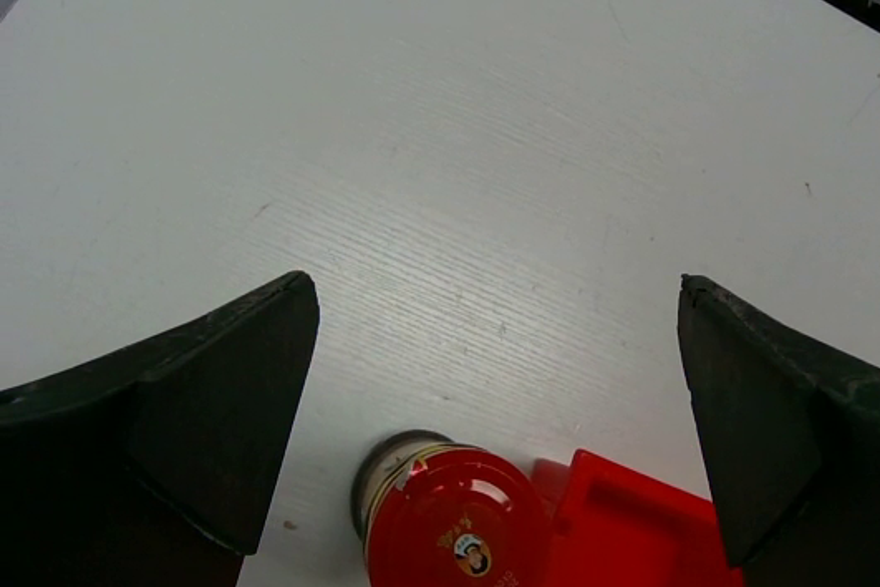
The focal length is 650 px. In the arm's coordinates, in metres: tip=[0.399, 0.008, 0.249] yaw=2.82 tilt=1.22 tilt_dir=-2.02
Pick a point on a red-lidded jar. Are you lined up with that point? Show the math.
Red-lidded jar: at (451, 524)
Going straight down, the gripper lands at: (373, 368)
Offset right in the image ~ 0.016 m
Offset up in the image ~ -0.063 m
Image right, in the arm's axes = (cos(yaw), sin(yaw)) = (cos(2.82), sin(2.82)) = (-0.949, 0.316)
Image up, in the arm's axes = (-sin(yaw), cos(yaw)) = (-0.316, -0.949)
Move = offset right * image right + offset up * image up = 0.016 * (-0.949, 0.316) + (-0.063) * (-0.316, -0.949) = (0.005, 0.065) m
New position = tip + move = (0.399, 0.008) + (0.005, 0.065) = (0.404, 0.073) m
Length of the move = sqrt(0.005**2 + 0.065**2) = 0.065 m
Lined up (within 0.02 m)? 0.065 >= 0.02, so no
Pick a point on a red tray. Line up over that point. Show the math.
Red tray: at (635, 541)
Going straight down, the gripper lands at: (373, 368)
Offset right in the image ~ 0.158 m
Offset up in the image ~ -0.095 m
Image right, in the arm's axes = (cos(yaw), sin(yaw)) = (cos(2.82), sin(2.82)) = (-0.949, 0.316)
Image up, in the arm's axes = (-sin(yaw), cos(yaw)) = (-0.316, -0.949)
Move = offset right * image right + offset up * image up = 0.158 * (-0.949, 0.316) + (-0.095) * (-0.316, -0.949) = (-0.120, 0.140) m
New position = tip + move = (0.399, 0.008) + (-0.120, 0.140) = (0.279, 0.148) m
Length of the move = sqrt((-0.120)**2 + 0.140**2) = 0.184 m
Lined up before the move (within 0.02 m)? 0.184 >= 0.02, so no
